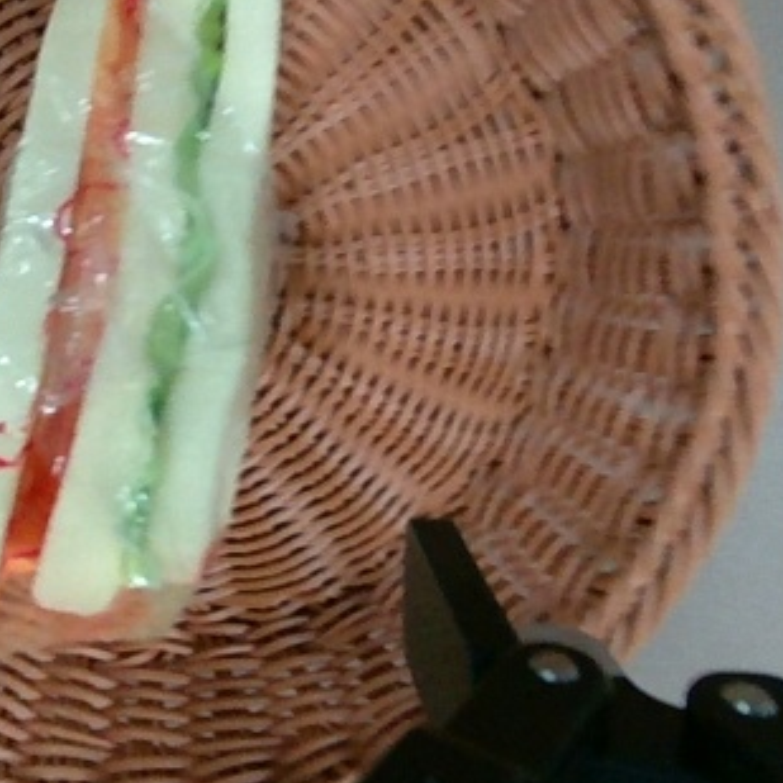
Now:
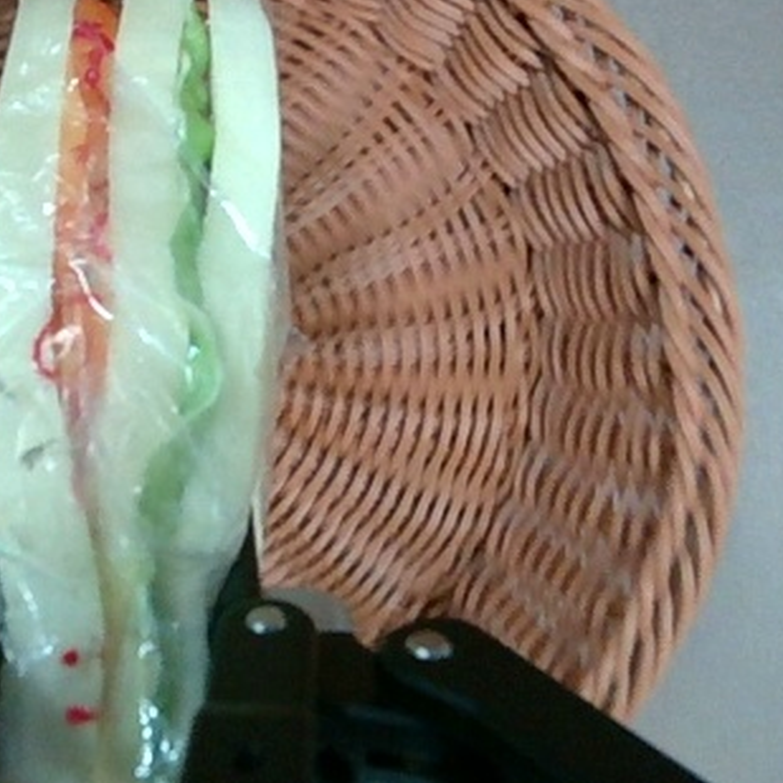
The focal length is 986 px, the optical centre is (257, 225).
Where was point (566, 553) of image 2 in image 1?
[589, 465]
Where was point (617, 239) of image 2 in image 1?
[659, 139]
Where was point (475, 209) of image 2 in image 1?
[504, 114]
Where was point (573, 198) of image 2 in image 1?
[613, 99]
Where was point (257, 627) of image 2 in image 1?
on the gripper
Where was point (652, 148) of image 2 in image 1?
[703, 39]
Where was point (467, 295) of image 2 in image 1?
[492, 203]
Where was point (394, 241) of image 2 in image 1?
[420, 146]
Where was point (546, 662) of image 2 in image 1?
[569, 574]
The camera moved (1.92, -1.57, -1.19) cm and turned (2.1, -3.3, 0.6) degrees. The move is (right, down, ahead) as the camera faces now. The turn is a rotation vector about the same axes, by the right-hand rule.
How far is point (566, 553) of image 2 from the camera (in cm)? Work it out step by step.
Match in image 1: (589, 465)
Lens distortion: small
Without the rotation = (589, 465) rotated by (-2.1, 3.3, -0.6) degrees = (660, 505)
Parallax in x = 660 − 566 = 94 px
Pixels from centre = 660 − 257 = 403 px
Depth = (focal length × move right − pixels from centre × move ahead) ÷ parallax = (986 × 1.92 − 403 × (-1.19)) ÷ 94 = (1893.12 − (-479.57)) ÷ 94 = 2372.69 ÷ 94 = 25.2 cm
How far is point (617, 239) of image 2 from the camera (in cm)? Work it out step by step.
Match in image 1: (659, 139)
Lens distortion: small
Without the rotation = (659, 139) rotated by (-2.1, 3.3, -0.6) degrees = (725, 169)
Parallax in x = 725 − 617 = 108 px
Pixels from centre = 725 − 257 = 468 px
Depth = (focal length × move right − pixels from centre × move ahead) ÷ parallax = (986 × 1.92 − 468 × (-1.19)) ÷ 108 = (1893.12 − (-556.92)) ÷ 108 = 2450.04 ÷ 108 = 22.7 cm
